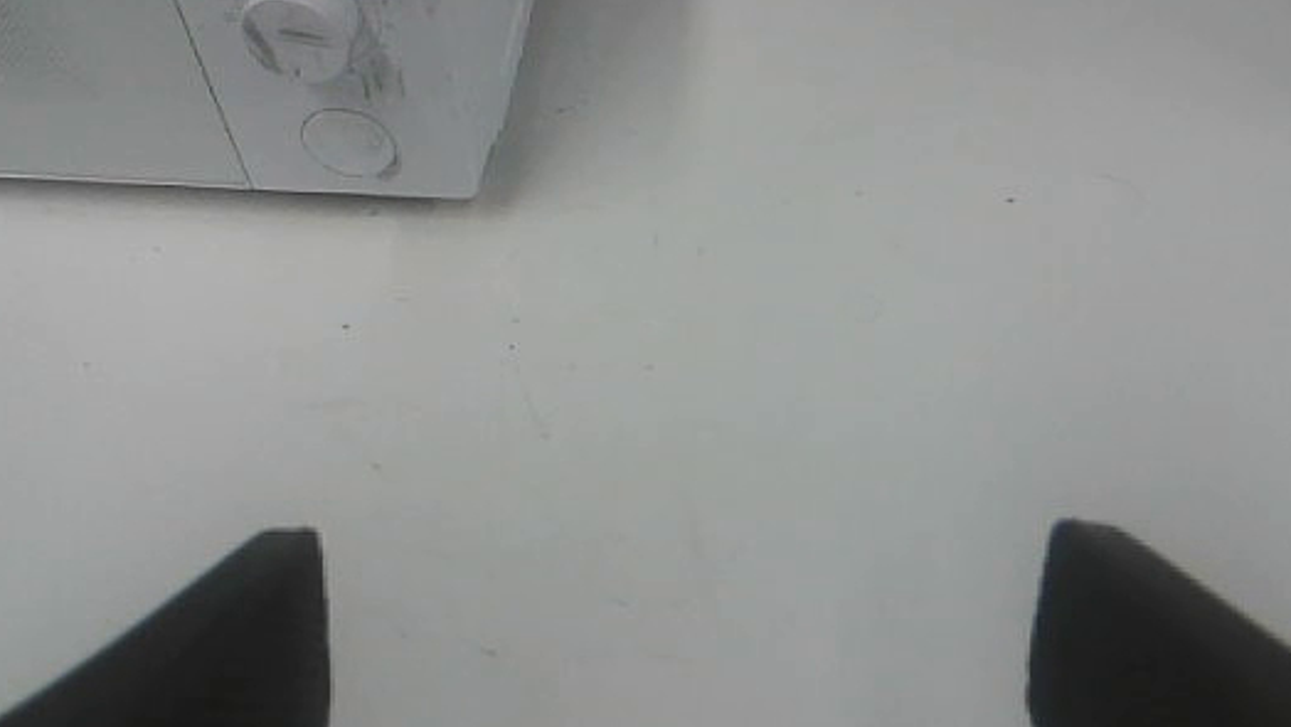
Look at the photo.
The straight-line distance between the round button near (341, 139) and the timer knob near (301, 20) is 2.8 inches.
